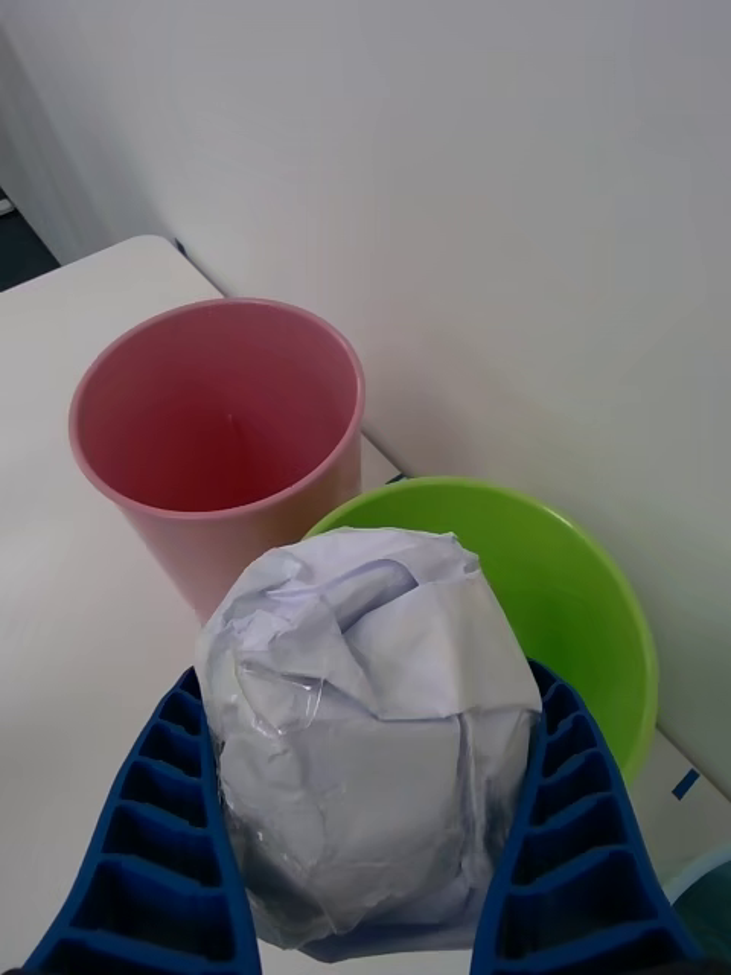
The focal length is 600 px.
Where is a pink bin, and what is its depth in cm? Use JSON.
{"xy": [213, 427], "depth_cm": 45.2}
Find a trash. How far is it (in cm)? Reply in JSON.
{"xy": [366, 716], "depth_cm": 9.5}
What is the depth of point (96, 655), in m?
0.481
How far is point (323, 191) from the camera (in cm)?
44.1
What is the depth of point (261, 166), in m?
0.497
